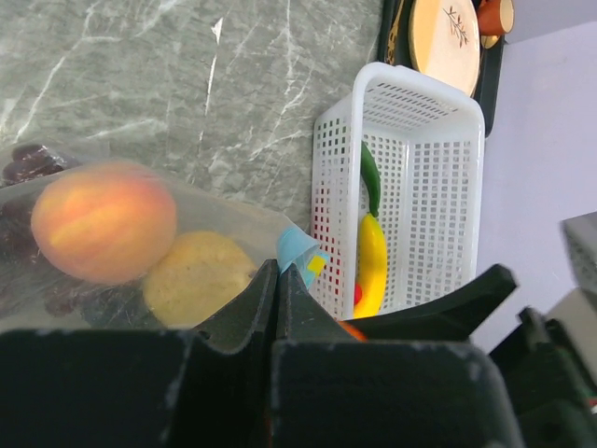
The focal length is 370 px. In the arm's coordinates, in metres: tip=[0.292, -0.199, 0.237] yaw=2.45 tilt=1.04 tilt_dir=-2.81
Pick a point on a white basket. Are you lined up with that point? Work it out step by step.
White basket: at (422, 128)
Going straight down, the gripper lands at: (121, 233)
Gap right in the image ≈ 0.386 m
Gap up in the image ≈ 0.138 m
Image right, in the arm's axes = (cos(yaw), sin(yaw)) = (cos(2.45), sin(2.45)) = (-0.770, 0.638)
Image up, in the arm's axes = (-sin(yaw), cos(yaw)) = (-0.638, -0.770)
Move = gap right × image right + gap up × image up = 0.386 × (-0.770, 0.638) + 0.138 × (-0.638, -0.770) = (-0.385, 0.140) m
New position = tip + move = (0.292, -0.199) + (-0.385, 0.140) = (-0.093, -0.059) m
Length of the move = √((-0.385)² + 0.140²) = 0.410 m
Lined up (within 0.02 m)? 0.410 ≥ 0.02, so no
